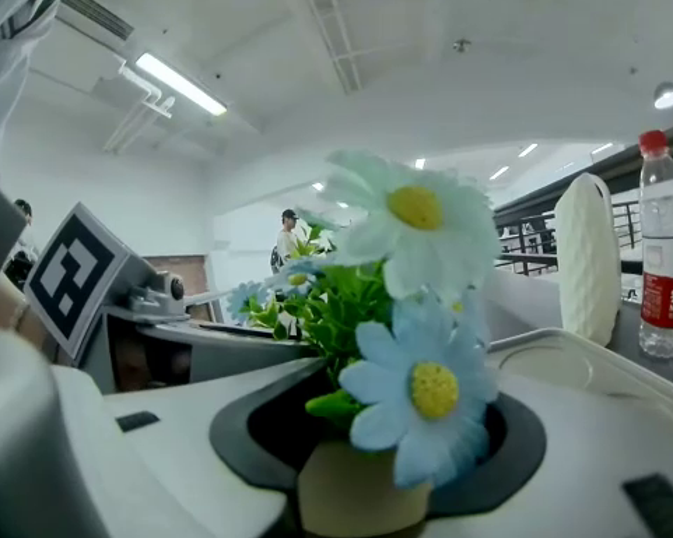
<question>Find the depth of the spot at pixel (311, 165). Answer in a sentence.</question>
<answer>I'd say 10 feet.</answer>
<question>Tell me the distance between the spot at pixel (311, 165) and the spot at pixel (231, 101). Tell me briefly.</question>
<answer>Roughly 5 feet in a straight line.</answer>
<question>Where along the depth axis is the spot at pixel (231, 101), counting from the camera? Tell me briefly.</question>
<answer>Approximately 8 feet.</answer>
<question>Can you tell me whether the spot at pixel (206, 155) or the spot at pixel (417, 151) is closer to the camera? Tell me briefly.</question>
<answer>Going with the spot at pixel (417, 151).</answer>
<question>Determine whether the spot at pixel (386, 150) is located at a distance greater than 4 feet from the camera.</question>
<answer>yep</answer>
